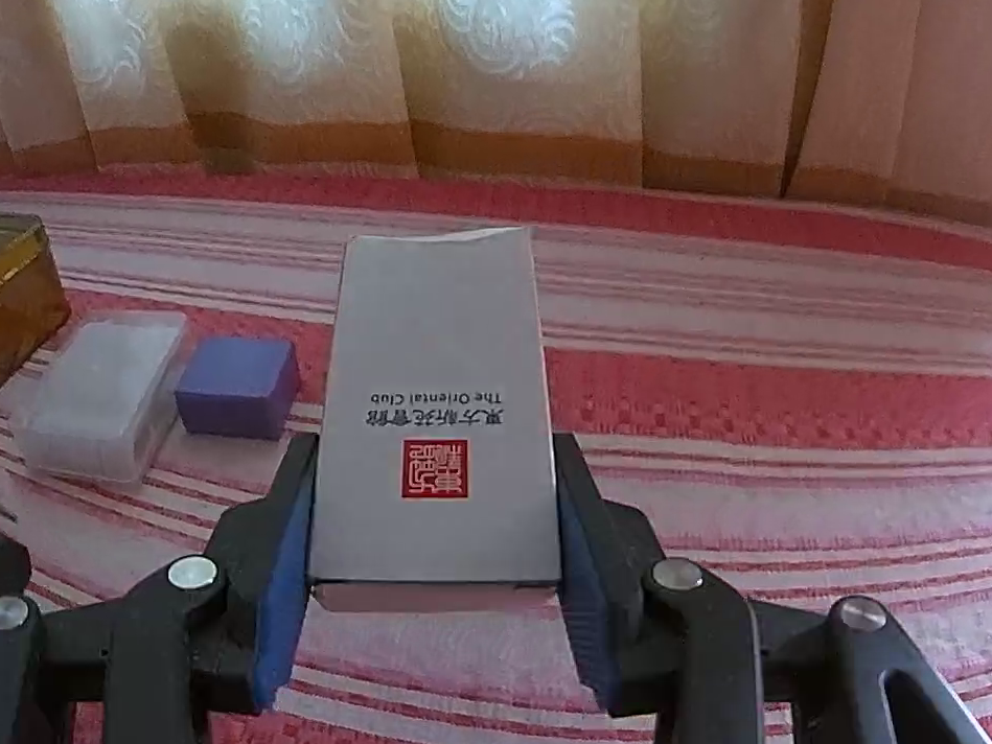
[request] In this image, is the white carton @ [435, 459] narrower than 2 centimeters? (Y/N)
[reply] N
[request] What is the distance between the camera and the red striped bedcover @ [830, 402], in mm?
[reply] 226 millimeters
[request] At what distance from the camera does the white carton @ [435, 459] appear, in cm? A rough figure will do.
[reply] 10 centimeters
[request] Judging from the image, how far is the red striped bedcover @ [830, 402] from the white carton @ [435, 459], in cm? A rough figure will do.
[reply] 21 centimeters
